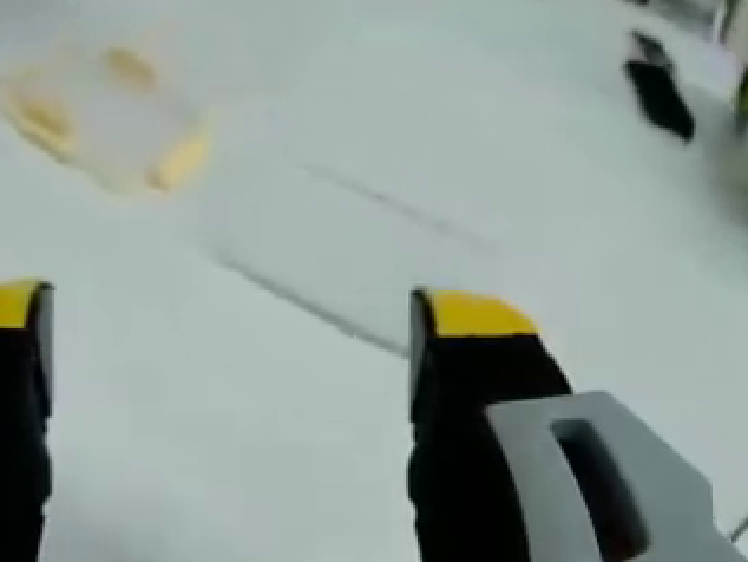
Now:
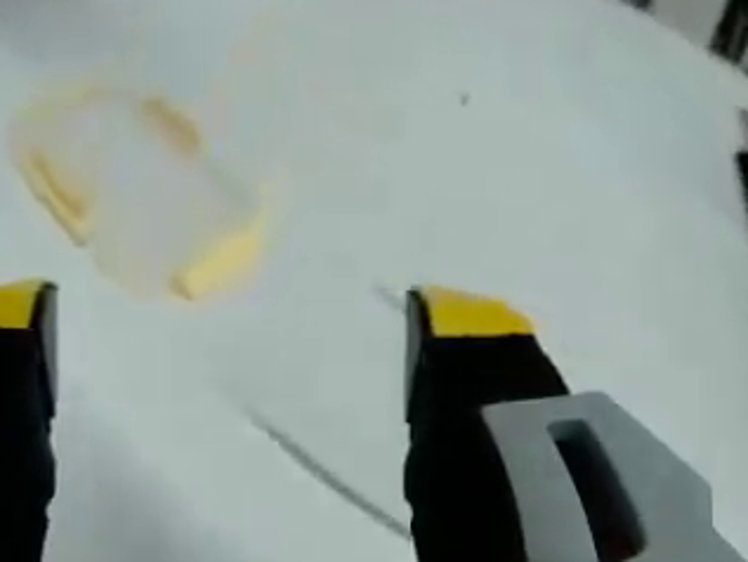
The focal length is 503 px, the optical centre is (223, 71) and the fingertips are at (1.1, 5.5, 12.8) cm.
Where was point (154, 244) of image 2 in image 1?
[128, 154]
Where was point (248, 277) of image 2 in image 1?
[209, 169]
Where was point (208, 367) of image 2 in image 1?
[185, 236]
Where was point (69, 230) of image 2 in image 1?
[54, 153]
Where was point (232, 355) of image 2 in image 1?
[206, 224]
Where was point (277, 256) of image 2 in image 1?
[229, 153]
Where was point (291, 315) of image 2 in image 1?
[249, 192]
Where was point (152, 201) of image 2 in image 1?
[119, 126]
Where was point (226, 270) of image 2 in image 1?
[190, 166]
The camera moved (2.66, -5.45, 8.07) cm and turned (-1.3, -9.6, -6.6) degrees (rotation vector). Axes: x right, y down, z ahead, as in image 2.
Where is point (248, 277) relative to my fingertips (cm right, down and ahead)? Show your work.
Match in image 1: (209, 169)
Lens distortion: too large to triangulate
Estimated depth ≈ 27.0 cm
Right of the camera ≈ 1.4 cm
Down from the camera ≈ 11.8 cm
From the fingertips = (right, down, depth) − fingertips = (1.4, 11.8, 27.0) − (1.1, 5.5, 12.8) = (0.3, 6.3, 14.2) cm
Between the fingers? no
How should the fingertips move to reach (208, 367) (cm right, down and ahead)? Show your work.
Match in image 1: (185, 236)
Lens distortion: too large to triangulate
Estimated depth ≈ 22.2 cm
Right of the camera ≈ -0.8 cm
Down from the camera ≈ 14.9 cm
From the fingertips = (right, down, depth) − fingertips = (-0.8, 14.9, 22.2) − (1.1, 5.5, 12.8) = (-1.9, 9.4, 9.4) cm
Between the fingers? no
